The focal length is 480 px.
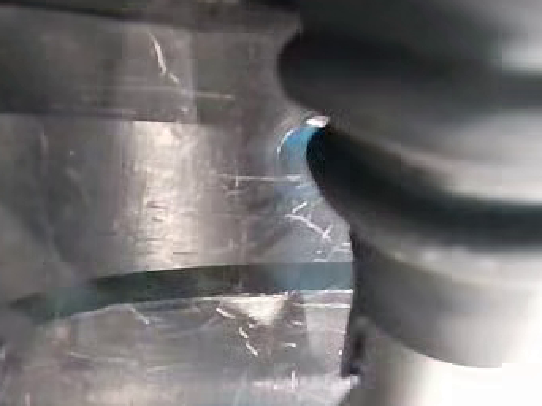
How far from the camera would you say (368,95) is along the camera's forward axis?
6.9 centimetres

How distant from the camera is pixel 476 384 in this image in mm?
107

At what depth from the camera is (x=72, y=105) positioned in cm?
13.0

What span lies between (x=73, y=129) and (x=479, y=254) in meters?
0.111

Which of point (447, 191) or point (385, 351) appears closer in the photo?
point (447, 191)

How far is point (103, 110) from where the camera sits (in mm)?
126

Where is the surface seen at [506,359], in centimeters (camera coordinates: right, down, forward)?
(4.0, 2.7, 8.6)

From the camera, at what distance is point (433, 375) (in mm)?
98

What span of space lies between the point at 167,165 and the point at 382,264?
0.069 meters

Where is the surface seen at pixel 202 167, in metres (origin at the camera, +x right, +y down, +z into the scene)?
(-0.019, -0.009, 0.129)

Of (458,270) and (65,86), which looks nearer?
(458,270)

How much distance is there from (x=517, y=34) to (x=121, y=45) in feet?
0.274

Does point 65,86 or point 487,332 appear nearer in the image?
point 487,332

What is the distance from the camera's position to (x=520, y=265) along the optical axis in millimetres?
68

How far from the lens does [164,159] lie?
128 millimetres

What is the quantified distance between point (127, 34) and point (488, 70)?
83mm

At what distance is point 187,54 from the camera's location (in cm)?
11.9

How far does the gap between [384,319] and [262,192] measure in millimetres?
49

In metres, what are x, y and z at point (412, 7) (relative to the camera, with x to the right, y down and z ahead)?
(0.020, -0.028, 0.076)

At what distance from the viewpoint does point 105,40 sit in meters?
0.117
